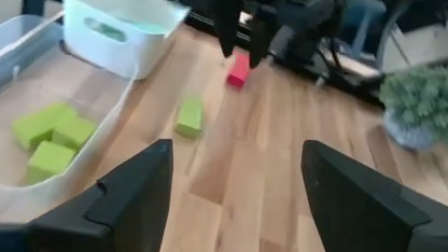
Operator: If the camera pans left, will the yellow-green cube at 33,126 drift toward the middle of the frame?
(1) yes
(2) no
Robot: (1)
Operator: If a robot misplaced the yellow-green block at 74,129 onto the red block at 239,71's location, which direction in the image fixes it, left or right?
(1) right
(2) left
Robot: (2)
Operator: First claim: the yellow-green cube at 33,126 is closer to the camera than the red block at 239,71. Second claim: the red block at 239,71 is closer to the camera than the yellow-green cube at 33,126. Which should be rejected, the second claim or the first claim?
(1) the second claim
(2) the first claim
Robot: (1)
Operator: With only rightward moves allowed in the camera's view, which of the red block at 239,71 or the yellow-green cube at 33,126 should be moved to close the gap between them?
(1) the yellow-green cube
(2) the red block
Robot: (1)
